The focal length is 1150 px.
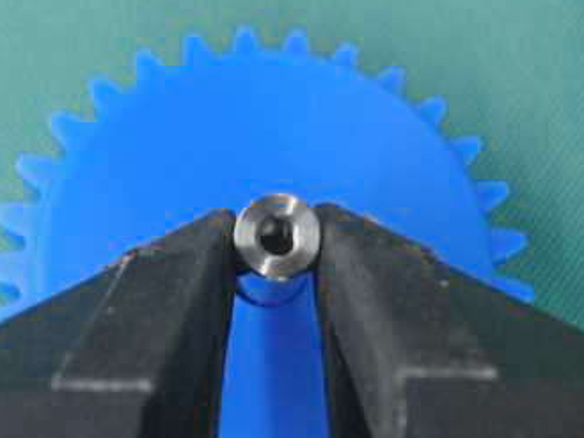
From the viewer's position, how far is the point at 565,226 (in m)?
0.228

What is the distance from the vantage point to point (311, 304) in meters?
0.182

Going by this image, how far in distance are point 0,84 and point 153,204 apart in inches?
2.42

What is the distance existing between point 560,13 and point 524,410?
16.7cm

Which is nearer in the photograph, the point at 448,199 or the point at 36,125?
the point at 448,199

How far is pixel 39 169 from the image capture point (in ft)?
0.630

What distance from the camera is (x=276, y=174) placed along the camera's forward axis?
0.184 metres

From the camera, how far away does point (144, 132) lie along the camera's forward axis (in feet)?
0.605

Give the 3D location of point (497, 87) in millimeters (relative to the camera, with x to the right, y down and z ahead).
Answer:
(41, -26, 233)

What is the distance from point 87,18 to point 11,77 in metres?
0.019

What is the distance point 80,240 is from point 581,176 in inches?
4.12

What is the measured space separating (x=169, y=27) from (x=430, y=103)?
0.192 feet

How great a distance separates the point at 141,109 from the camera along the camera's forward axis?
0.608 feet

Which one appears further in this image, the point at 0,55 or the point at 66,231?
the point at 0,55

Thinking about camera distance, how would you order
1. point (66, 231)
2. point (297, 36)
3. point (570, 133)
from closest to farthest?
point (66, 231) < point (297, 36) < point (570, 133)

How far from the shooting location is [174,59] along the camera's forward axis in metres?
0.229

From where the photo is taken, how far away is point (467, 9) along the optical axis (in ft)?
0.775

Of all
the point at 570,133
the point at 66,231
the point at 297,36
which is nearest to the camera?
the point at 66,231

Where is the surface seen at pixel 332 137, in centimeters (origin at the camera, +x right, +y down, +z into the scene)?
(0.7, -1.3, 18.6)

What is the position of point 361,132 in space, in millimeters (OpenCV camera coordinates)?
(11, -14, 187)

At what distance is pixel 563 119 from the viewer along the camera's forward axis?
0.763 ft

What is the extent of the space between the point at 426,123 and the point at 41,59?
0.270 ft

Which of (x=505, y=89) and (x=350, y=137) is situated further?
(x=505, y=89)
